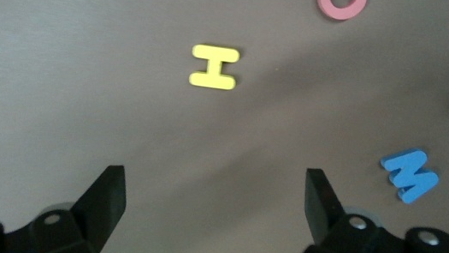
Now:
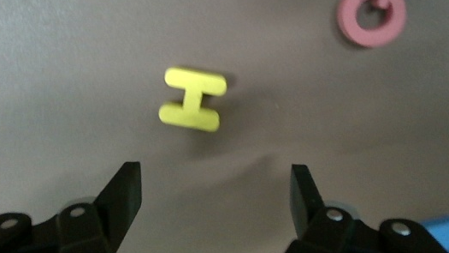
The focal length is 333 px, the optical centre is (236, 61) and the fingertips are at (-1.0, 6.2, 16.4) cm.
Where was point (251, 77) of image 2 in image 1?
[257, 48]
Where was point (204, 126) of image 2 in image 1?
[224, 86]
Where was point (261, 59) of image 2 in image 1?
[263, 34]
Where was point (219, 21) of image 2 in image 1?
[230, 7]
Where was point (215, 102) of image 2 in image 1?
[230, 68]
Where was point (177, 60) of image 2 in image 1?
[201, 39]
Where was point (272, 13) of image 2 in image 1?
out of view
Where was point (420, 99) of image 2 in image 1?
[385, 59]
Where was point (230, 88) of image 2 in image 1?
[242, 57]
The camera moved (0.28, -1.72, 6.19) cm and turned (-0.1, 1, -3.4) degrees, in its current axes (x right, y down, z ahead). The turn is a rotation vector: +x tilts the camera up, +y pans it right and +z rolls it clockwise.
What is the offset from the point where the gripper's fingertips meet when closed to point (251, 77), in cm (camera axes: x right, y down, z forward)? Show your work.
Same point in image 1: (257, 48)
Lens distortion: small
Without the rotation = (257, 48) rotated by (0.1, -1, 3.4) degrees = (252, 49)
Disparity in y = 49 - 77 = -28 px
Pixels from centre = 49 - 61 = -12 px
Depth = (focal length * move down - pixels from centre * move ahead) / disparity = (333 * (-1.72) - (-12) * 6.19) / (-28) = (-572.76 - (-74.28)) / (-28) = -498.48 / (-28) = 17.8 cm
Right of the camera = (x - centre x) * depth / focal length = (251 - 236) * 17.8 / 333 = 0.8 cm
Down from the camera = (y - centre y) * depth / focal length = (77 - 61) * 17.8 / 333 = 0.9 cm
Offset = (right, down, depth) - fingertips = (0.8, 0.9, 17.8) - (-1.0, 6.2, 16.4) = (1.8, -5.3, 1.4) cm
Between the fingers? no
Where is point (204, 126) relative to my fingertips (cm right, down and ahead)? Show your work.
Same point in image 1: (224, 86)
Lens distortion: small
Without the rotation = (224, 86) rotated by (0.1, -1, 3.4) degrees = (217, 85)
Disparity in y = 85 - 126 = -41 px
Pixels from centre = 85 - 61 = 24 px
Depth = (focal length * move down - pixels from centre * move ahead) / disparity = (333 * (-1.72) - 24 * 6.19) / (-41) = (-572.76 - 148.56) / (-41) = -721.32 / (-41) = 17.6 cm
Right of the camera = (x - centre x) * depth / focal length = (204 - 236) * 17.6 / 333 = -1.7 cm
Down from the camera = (y - centre y) * depth / focal length = (126 - 61) * 17.6 / 333 = 3.4 cm
Offset = (right, down, depth) - fingertips = (-1.7, 3.4, 17.6) - (-1.0, 6.2, 16.4) = (-0.7, -2.8, 1.2) cm
Between the fingers? no
